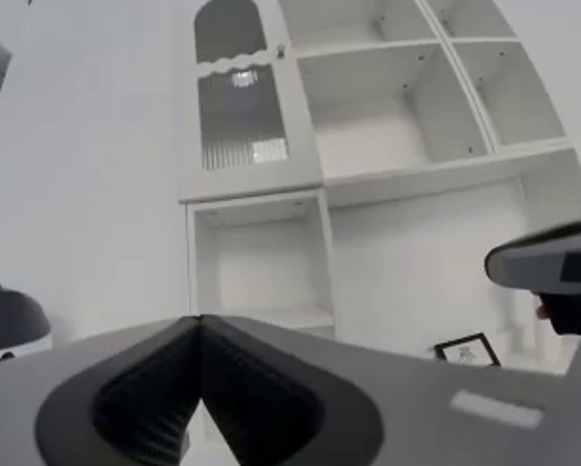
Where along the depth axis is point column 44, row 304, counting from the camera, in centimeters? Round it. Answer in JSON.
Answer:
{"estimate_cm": 77}
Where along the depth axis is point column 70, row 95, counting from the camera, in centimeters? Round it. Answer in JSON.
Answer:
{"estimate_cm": 87}
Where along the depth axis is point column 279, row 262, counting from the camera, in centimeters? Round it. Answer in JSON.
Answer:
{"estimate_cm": 80}
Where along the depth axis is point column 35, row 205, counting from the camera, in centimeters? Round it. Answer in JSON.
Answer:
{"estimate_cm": 81}
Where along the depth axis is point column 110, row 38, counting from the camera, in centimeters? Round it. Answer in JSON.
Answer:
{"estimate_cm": 90}
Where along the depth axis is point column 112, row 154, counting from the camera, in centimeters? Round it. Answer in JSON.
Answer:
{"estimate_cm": 83}
